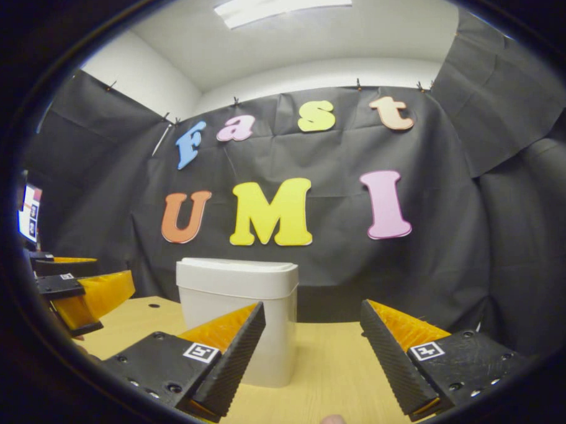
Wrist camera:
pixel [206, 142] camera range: 109 centimeters
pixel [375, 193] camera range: 70 centimeters
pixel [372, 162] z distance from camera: 76 centimeters
